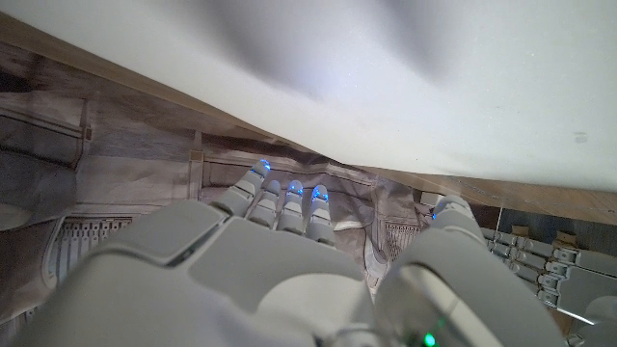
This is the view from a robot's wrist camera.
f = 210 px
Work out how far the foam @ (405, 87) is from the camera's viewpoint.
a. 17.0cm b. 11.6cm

a

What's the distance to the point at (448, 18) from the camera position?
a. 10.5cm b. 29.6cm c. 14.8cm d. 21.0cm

a

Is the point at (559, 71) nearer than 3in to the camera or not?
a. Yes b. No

b

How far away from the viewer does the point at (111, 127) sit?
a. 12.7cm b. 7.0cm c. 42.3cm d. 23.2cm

c

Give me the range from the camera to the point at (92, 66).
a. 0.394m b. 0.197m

a

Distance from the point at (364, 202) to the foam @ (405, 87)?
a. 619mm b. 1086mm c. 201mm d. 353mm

a

